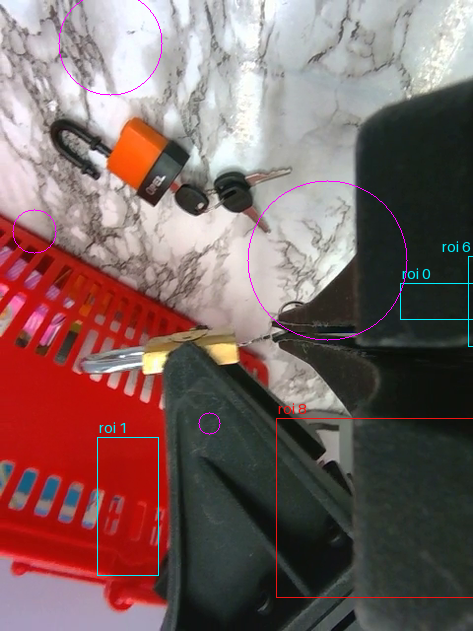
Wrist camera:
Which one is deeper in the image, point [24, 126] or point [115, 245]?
Point [115, 245]
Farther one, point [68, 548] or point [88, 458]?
Point [88, 458]
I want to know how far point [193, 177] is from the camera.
About 275 mm
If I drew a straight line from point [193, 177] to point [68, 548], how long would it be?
About 254 mm
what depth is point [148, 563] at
About 256 mm
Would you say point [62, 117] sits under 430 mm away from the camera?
Yes
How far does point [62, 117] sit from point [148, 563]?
About 302 mm
